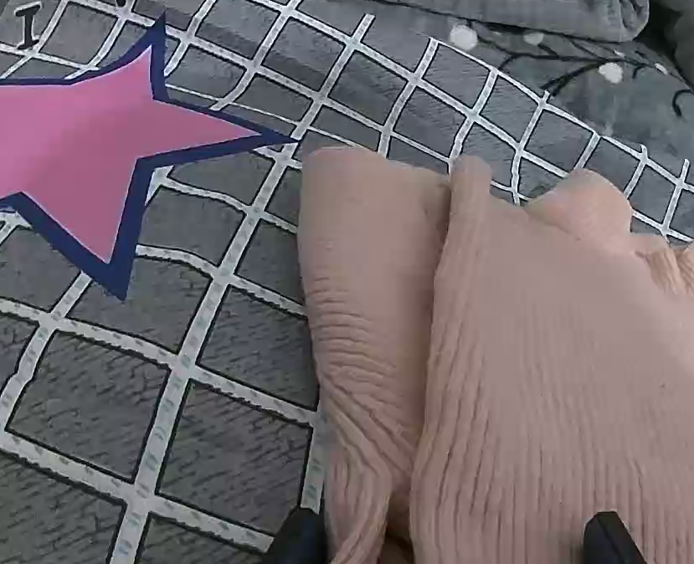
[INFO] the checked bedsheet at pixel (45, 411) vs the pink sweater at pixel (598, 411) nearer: the checked bedsheet
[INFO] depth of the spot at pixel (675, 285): 0.244 metres
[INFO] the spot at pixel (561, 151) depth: 0.314 metres
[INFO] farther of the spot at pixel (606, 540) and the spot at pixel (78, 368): the spot at pixel (78, 368)
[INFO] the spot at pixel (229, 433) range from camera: 0.122 metres
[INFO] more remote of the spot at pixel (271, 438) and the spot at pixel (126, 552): the spot at pixel (271, 438)
